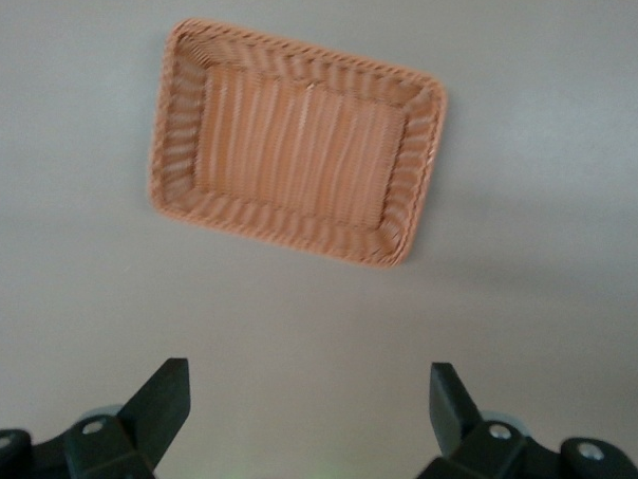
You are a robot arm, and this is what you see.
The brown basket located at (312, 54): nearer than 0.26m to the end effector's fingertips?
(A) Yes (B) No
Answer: B
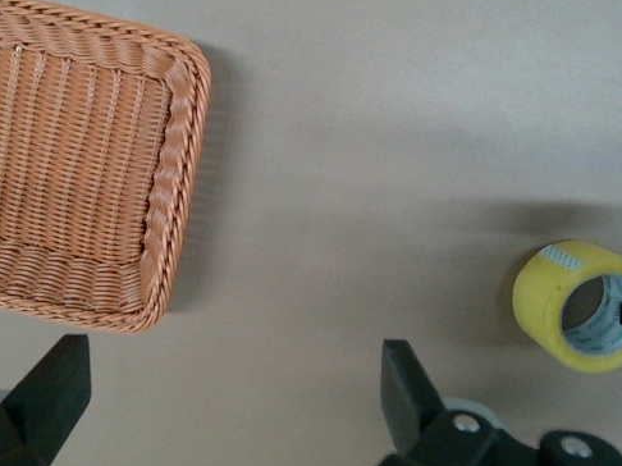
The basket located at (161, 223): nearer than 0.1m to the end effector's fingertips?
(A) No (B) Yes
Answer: A
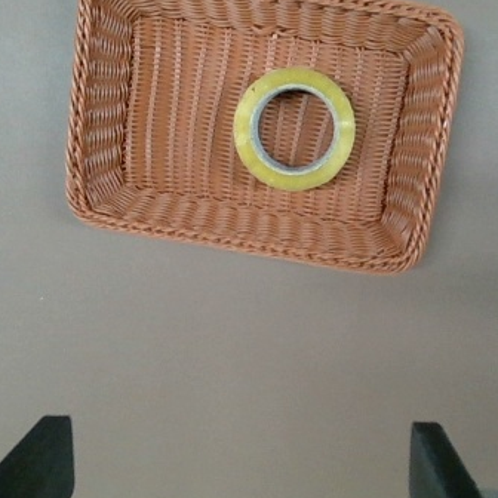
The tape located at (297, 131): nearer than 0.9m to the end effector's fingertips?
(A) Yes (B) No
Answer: A
